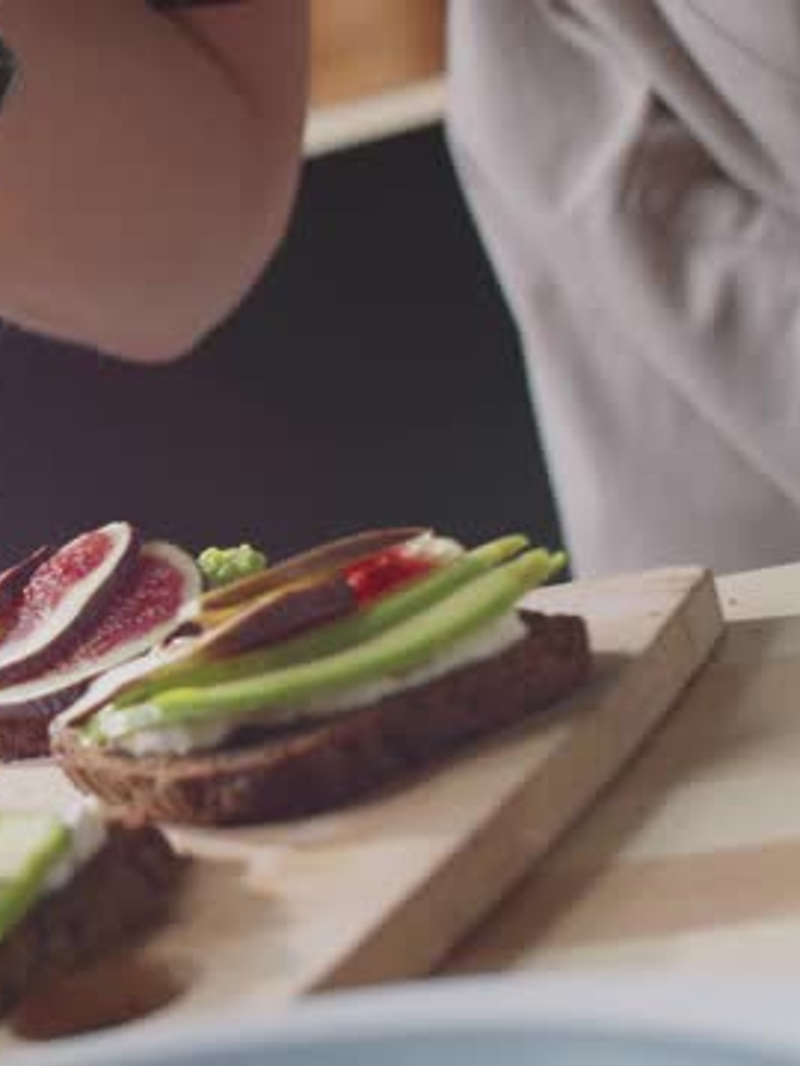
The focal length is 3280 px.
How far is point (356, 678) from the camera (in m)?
0.599
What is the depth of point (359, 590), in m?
0.604
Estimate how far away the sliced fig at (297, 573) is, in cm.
61.9
